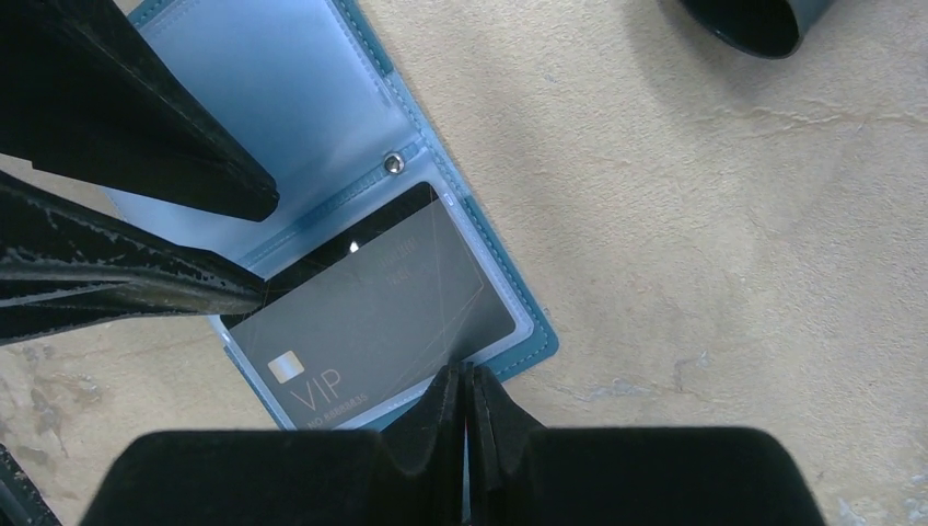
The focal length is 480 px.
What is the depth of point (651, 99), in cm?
13.8
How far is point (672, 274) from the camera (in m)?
0.149
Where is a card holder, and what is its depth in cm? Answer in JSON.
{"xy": [378, 232], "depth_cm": 14.7}
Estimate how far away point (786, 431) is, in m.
0.157
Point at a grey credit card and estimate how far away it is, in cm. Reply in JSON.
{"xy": [384, 307], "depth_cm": 15.1}
